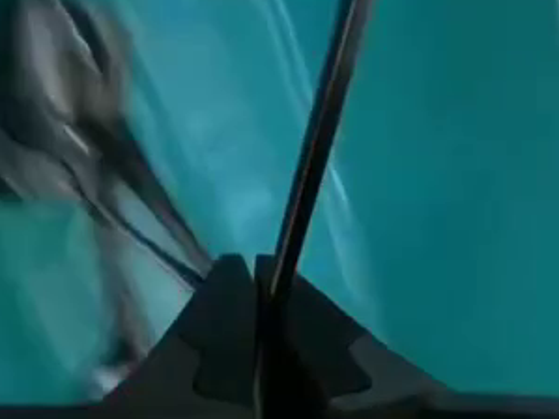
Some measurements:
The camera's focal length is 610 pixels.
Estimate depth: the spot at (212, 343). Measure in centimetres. 7.3 centimeters
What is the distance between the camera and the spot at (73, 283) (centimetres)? 23.7 centimeters
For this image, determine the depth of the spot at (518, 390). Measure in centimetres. 24.3 centimeters
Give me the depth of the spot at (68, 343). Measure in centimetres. 23.9 centimeters
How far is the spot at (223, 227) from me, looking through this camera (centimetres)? 26.2 centimeters
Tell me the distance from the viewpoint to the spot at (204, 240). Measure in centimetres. 25.9 centimeters
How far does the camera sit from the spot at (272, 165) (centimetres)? 26.5 centimeters
